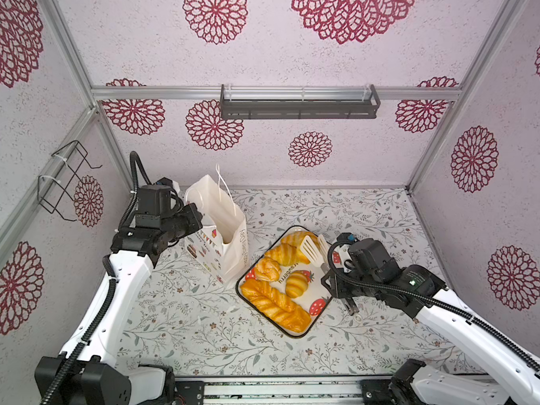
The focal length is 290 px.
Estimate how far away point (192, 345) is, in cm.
84.7
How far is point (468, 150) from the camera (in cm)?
95.9
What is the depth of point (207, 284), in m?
0.967
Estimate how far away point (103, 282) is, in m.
0.477
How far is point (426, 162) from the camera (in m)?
1.161
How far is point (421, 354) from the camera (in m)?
0.827
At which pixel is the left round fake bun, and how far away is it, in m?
(268, 269), 0.951 m
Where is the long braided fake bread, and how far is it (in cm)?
(277, 306), 88.0 cm
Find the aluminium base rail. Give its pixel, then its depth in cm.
(199, 403), 74.5 cm
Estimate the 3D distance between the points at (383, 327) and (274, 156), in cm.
71.5
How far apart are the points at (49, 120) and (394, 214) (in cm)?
118.0
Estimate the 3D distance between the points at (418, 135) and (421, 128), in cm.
3.0
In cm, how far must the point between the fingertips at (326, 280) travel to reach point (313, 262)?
5.6
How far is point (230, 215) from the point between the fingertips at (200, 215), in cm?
12.9
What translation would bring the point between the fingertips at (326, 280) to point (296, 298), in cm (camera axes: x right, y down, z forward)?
-5.8, 9.2, 15.5
